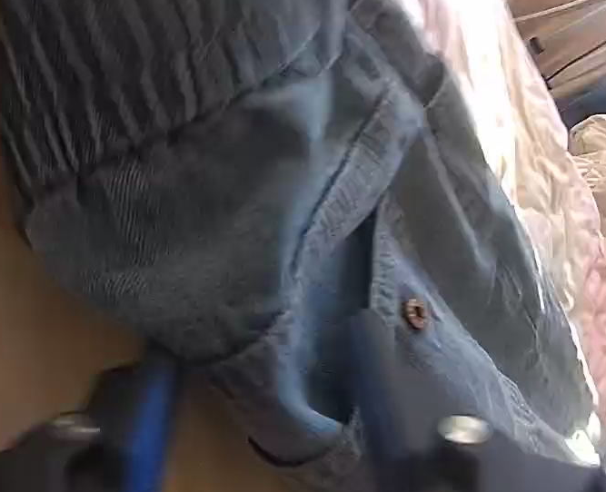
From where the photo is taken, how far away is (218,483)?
0.194 meters

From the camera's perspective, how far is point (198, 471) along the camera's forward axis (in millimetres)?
189

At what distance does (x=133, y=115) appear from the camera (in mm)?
108

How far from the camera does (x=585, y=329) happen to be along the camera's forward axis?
23.89 inches

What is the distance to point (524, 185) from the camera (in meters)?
0.554

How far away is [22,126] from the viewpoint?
0.103 meters

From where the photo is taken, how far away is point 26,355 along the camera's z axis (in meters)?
0.156

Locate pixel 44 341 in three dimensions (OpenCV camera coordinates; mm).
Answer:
(-81, 32, 162)

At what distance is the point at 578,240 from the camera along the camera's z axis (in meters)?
0.633

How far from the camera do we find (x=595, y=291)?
0.651 meters

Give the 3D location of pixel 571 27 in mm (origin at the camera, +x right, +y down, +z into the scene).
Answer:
(718, -550, 1264)
